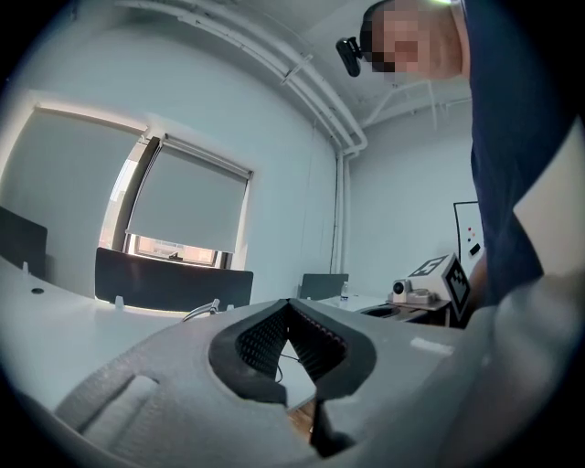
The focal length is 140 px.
In this image, the depth of the spot at pixel (x=256, y=135) is roughly 97.1 centimeters.
The range from the camera to the spot at pixel (x=417, y=276) is 14.0 centimeters.
The depth gap between the spot at pixel (x=235, y=249) and the farther spot at pixel (x=372, y=229) is 54.0 centimeters.
The distance from the camera to the spot at pixel (x=227, y=281) is 68.7 centimeters.
